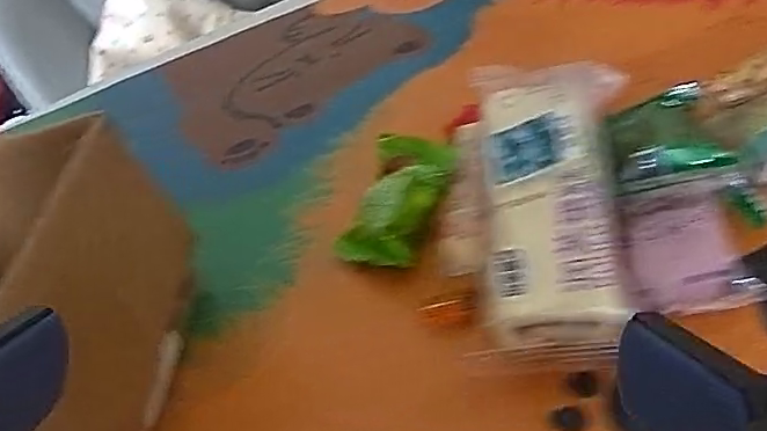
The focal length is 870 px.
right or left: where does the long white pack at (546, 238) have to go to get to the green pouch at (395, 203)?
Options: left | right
left
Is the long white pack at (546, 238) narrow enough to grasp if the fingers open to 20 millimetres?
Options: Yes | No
No
